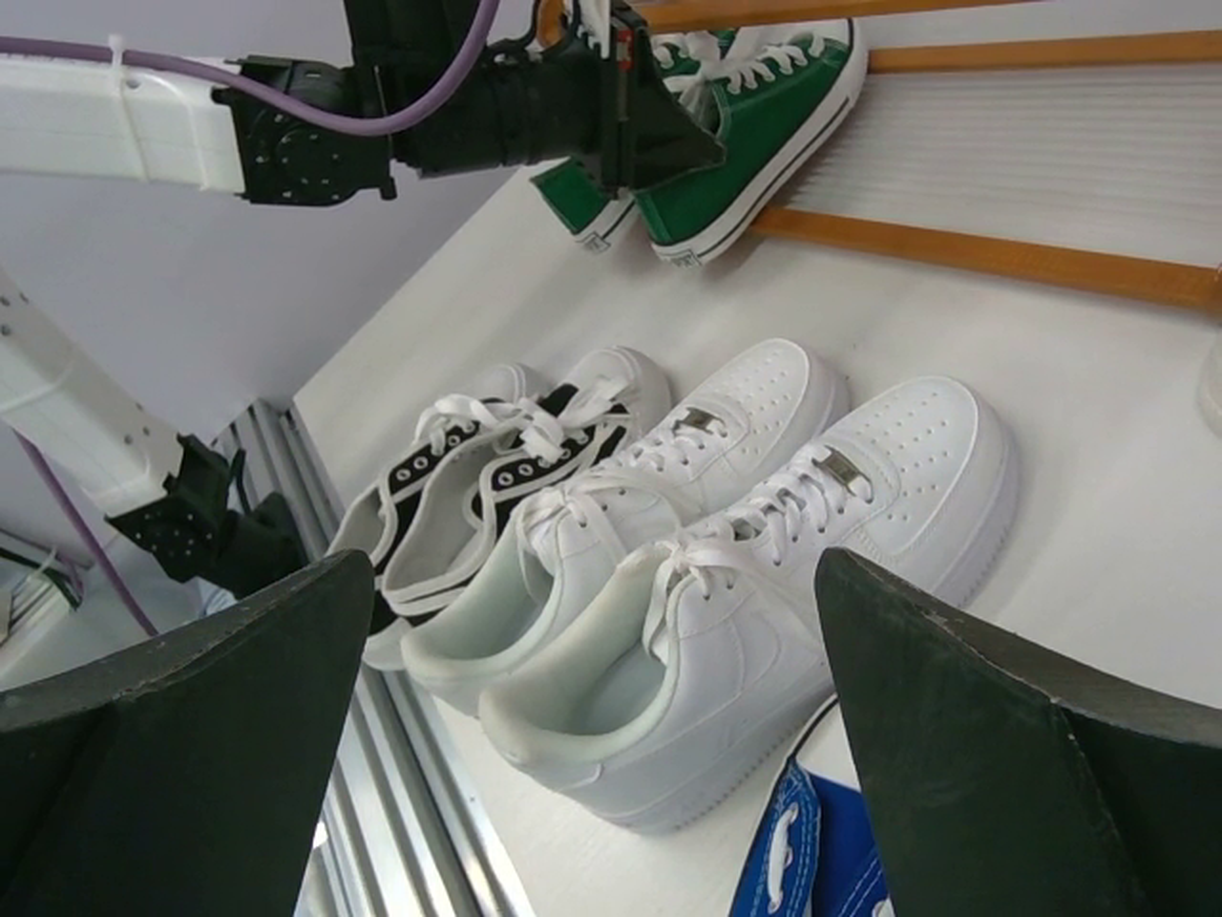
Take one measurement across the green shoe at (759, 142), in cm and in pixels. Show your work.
Real span ≈ 8.2 cm
Endpoints: (708, 99), (793, 171)
Apparent span = √((793 - 708)² + (171 - 99)²) = 111 px
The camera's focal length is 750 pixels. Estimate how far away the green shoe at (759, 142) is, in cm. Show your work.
Distance = focal length · real span / apparent span = 750 · 8.2 / 111 = 55.4 cm
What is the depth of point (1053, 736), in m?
0.073
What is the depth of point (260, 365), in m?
0.875
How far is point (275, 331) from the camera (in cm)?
86.5
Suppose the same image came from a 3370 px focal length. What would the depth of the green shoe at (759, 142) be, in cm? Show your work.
Distance = focal length · real span / apparent span = 3370 · 8.2 / 111 = 249.0 cm
